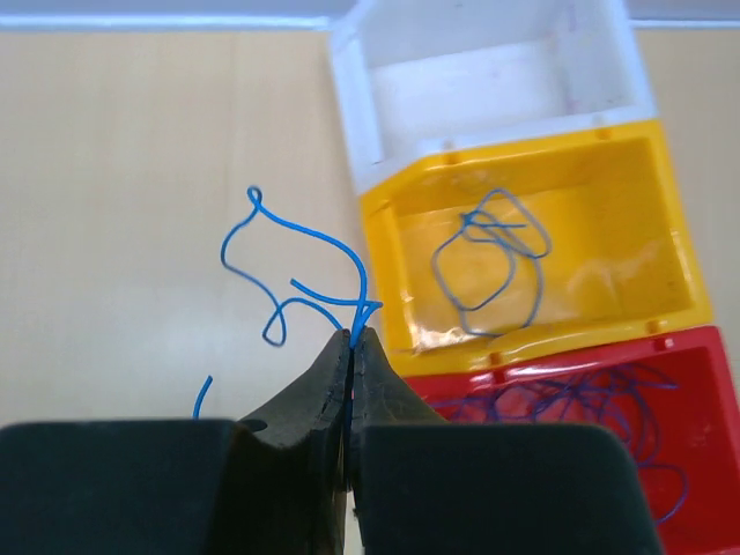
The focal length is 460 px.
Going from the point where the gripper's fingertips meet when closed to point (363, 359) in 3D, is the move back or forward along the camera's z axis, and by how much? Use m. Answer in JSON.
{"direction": "back", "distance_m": 0.036}

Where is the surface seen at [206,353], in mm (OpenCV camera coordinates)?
(-116, 51, 320)

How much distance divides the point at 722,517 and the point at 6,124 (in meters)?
0.53

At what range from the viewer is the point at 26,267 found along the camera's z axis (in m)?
0.33

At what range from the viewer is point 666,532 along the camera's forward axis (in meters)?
0.26

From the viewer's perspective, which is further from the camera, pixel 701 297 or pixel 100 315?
pixel 100 315

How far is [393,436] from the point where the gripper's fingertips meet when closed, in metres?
0.12

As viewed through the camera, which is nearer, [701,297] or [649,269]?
[701,297]

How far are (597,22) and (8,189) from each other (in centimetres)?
42.2

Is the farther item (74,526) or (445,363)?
(445,363)

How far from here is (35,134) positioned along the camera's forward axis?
0.34 meters

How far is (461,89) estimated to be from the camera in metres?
0.34

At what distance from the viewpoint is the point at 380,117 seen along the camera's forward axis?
1.101 ft

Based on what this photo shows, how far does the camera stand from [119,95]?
0.35 meters

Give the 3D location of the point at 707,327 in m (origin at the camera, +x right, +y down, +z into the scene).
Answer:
(0.180, 0.025, 0.243)

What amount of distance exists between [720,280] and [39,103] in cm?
52.3

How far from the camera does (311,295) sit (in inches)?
12.68

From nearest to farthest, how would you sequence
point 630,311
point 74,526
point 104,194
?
point 74,526
point 630,311
point 104,194

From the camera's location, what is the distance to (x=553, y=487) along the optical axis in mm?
31

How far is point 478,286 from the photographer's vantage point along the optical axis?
0.32 meters

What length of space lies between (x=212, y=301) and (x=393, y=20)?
22.2 cm

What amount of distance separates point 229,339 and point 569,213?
25.7 cm

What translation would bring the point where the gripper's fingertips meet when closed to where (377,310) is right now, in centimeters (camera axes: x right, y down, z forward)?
(0.9, 0.2, 17.1)

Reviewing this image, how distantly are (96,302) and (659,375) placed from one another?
1.239 feet

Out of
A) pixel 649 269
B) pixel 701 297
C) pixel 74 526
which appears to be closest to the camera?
pixel 74 526

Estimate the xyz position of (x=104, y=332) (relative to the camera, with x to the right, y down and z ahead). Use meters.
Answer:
(-0.190, 0.037, 0.322)

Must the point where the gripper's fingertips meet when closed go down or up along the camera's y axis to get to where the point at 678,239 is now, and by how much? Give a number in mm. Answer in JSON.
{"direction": "up", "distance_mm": 42}
